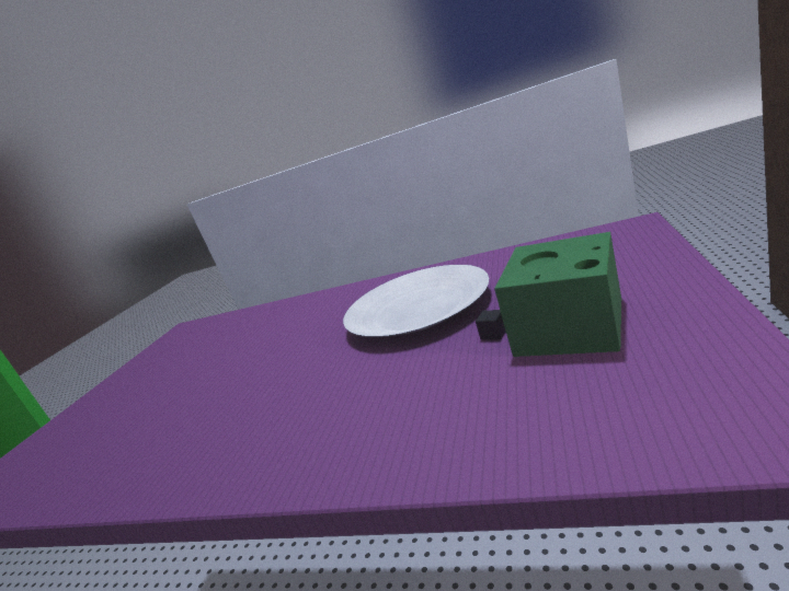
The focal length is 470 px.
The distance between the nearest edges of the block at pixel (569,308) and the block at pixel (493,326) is 1.7 cm.
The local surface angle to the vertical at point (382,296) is 64°.
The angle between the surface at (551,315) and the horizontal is 90°.
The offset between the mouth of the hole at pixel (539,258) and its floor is 0.7 cm.
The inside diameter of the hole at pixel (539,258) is 3.8 cm.
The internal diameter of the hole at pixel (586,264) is 2.3 cm.
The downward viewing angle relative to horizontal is 20°.
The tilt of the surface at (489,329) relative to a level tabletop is 90°.
